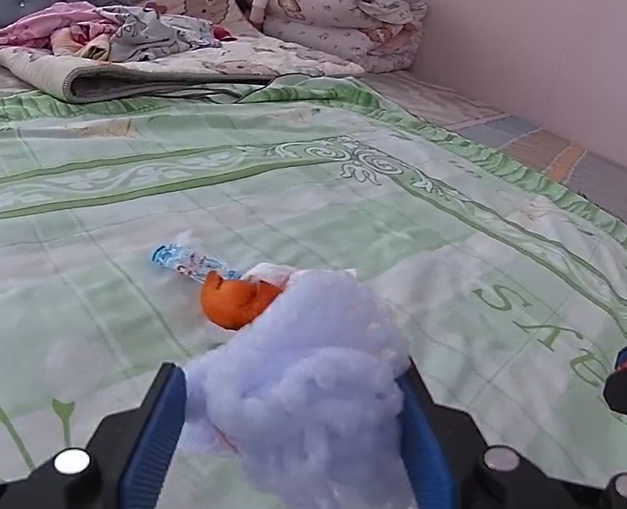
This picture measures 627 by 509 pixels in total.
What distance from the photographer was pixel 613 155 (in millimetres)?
1401

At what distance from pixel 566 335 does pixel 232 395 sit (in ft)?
1.391

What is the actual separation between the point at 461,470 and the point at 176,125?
683 millimetres

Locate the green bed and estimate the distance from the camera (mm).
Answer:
(105, 226), 394 mm

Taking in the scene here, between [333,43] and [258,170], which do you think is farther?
[333,43]

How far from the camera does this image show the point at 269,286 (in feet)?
1.047

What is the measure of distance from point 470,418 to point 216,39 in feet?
4.845

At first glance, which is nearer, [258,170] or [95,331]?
[95,331]

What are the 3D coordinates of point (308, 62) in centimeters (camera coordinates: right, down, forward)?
(-1.0, -52.4, 119.1)

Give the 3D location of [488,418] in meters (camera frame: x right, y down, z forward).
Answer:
(0.123, 0.113, 0.292)

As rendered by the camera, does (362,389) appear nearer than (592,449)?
Yes

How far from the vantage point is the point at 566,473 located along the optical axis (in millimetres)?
269

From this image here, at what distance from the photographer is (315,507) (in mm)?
89

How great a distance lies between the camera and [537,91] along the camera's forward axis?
154.2cm

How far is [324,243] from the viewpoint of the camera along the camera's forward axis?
0.460 meters

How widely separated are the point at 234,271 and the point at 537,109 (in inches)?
63.22

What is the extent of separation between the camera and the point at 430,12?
1736 mm

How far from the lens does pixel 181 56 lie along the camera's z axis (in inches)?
38.24
